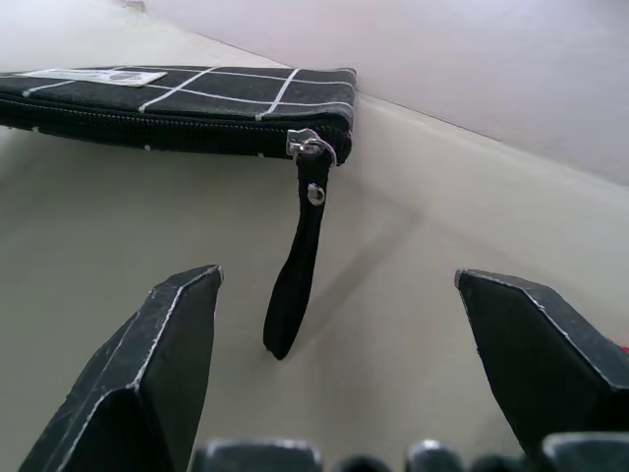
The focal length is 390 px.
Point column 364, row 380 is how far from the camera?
12.7 cm
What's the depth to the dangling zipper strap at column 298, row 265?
12.7 cm
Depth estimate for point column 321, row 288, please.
14.9 cm
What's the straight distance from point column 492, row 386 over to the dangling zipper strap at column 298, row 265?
6.6 cm
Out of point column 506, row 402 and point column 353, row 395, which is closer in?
point column 506, row 402
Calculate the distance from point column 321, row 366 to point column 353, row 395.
1.4 cm
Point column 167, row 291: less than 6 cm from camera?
no
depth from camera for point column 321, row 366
13.2 cm
